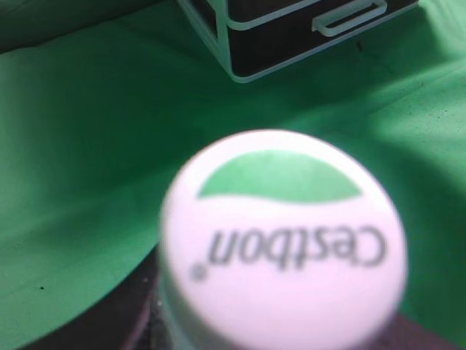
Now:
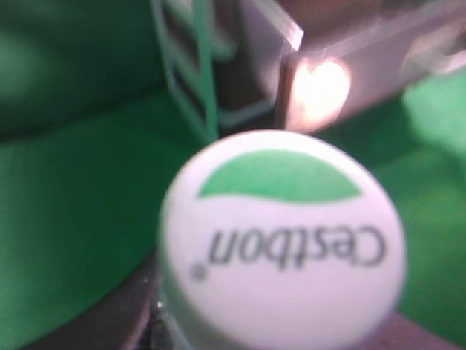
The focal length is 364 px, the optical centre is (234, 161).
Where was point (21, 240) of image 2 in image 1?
[33, 144]
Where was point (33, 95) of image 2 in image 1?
out of view
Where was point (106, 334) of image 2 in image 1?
on the gripper
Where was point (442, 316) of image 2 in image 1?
[447, 226]
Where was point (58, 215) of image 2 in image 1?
[68, 121]
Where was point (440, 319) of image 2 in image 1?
[445, 228]
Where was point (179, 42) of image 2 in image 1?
out of view
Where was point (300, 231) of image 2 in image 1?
moved
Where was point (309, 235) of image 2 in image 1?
moved
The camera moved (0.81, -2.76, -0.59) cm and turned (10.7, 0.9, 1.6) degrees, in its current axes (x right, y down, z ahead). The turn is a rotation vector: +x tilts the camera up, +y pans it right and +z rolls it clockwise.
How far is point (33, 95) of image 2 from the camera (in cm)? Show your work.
In image 1: out of view, so can't triangulate
Depth by eye ~ 58.6 cm
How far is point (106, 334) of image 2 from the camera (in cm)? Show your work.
In image 1: it moves with the camera, so can't triangulate
Depth by eye ~ 6.3 cm
